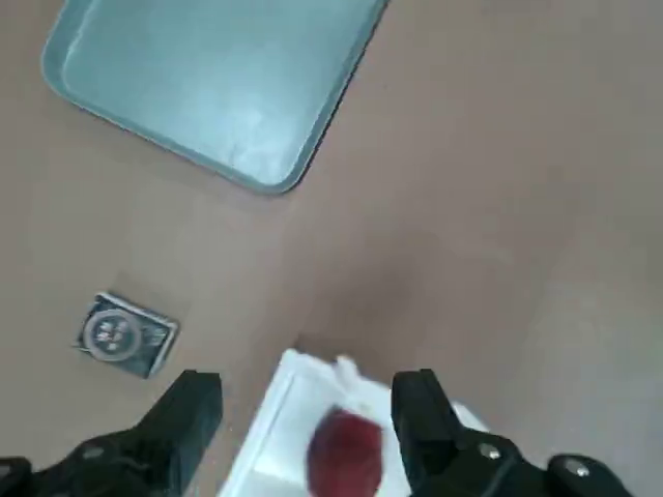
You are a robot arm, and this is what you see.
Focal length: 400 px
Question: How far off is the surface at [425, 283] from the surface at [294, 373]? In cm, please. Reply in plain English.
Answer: Somewhere around 16.3 cm.

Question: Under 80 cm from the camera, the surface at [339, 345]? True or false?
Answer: true

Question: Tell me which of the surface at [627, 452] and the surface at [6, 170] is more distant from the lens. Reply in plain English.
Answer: The surface at [627, 452] is more distant.

